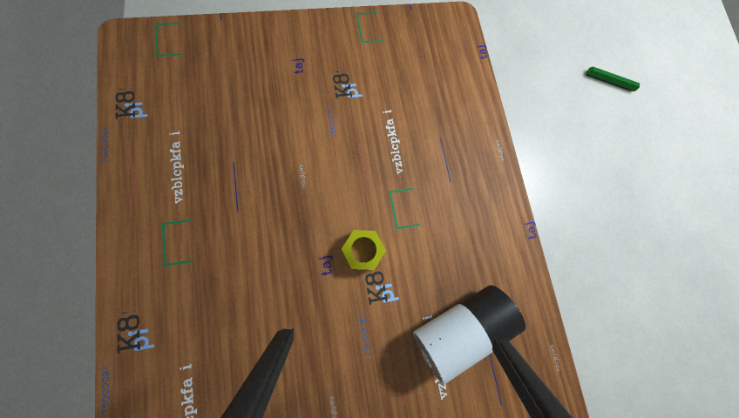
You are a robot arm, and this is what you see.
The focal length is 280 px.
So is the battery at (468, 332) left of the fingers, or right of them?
right
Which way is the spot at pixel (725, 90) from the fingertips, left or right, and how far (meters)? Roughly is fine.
right 0.32
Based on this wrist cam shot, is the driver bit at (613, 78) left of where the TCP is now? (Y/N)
N
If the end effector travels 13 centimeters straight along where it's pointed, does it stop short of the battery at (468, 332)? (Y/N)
N
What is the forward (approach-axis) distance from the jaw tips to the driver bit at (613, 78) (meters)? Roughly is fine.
0.18
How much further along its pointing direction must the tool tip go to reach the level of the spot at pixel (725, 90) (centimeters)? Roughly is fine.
20
